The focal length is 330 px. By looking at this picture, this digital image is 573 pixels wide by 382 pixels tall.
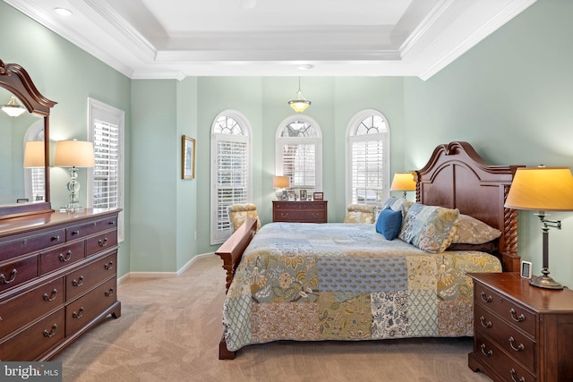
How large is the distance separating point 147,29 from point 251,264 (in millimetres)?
3091

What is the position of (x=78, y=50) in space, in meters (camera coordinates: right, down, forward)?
(-2.23, -1.51, 3.53)

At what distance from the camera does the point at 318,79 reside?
662cm

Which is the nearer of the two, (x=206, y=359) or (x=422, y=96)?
(x=206, y=359)

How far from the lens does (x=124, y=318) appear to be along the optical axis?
3277 millimetres

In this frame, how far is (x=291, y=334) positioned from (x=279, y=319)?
150 mm

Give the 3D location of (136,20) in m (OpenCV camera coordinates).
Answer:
(-1.65, -1.89, 3.63)

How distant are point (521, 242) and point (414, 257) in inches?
36.7

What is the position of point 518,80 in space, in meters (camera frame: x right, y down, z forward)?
(1.96, -0.94, 2.77)

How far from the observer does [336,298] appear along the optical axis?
2.62 m

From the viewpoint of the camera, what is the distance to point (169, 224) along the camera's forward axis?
4.67 m

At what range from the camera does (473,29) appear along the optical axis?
3.25 meters

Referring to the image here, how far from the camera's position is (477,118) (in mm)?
3352

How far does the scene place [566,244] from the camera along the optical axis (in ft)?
7.64

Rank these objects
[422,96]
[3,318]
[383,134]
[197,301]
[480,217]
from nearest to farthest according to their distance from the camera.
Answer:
[3,318], [480,217], [197,301], [422,96], [383,134]

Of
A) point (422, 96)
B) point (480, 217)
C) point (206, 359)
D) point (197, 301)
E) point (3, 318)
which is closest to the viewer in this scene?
point (3, 318)

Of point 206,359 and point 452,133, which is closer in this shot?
point 206,359

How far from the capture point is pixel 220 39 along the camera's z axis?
4.11m

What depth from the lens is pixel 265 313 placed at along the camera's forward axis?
2.61 meters

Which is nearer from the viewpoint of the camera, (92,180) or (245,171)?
(92,180)

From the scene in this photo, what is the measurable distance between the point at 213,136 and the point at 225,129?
1.22 feet

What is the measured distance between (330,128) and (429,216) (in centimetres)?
403

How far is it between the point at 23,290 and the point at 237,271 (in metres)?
1.40
